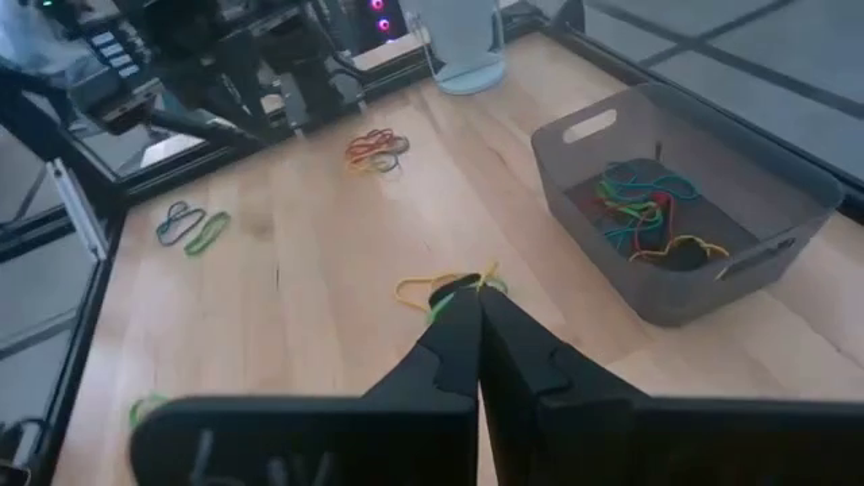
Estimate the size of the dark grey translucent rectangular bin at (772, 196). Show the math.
Physical size ~ 20.4 cm
Edges: (610, 97), (767, 284)
Size in the image = sqrt((767 - 610)**2 + (284 - 97)**2) = 244 px
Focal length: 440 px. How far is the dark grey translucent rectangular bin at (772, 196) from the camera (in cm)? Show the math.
Distance from the camera = focal length * physical size / size in the image = 440 * 20.4 / 244 = 36.8 cm
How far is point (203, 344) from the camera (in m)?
0.448
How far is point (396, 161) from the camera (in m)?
0.569
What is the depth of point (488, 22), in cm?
60.4
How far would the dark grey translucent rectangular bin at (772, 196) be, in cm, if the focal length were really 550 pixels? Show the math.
Distance from the camera = focal length * physical size / size in the image = 550 * 20.4 / 244 = 46.0 cm
